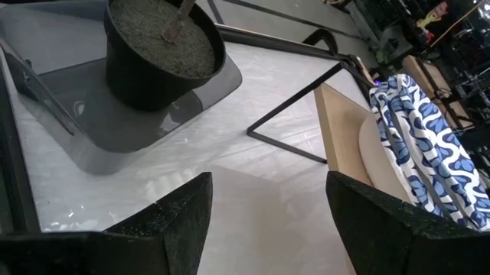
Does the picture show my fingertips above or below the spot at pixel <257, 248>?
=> Above
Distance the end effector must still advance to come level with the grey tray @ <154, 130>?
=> ~186 millimeters
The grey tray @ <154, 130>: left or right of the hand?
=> Left
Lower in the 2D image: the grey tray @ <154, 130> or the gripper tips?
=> The gripper tips
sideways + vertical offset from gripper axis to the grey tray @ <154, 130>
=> Left 122 millimeters and down 35 millimeters
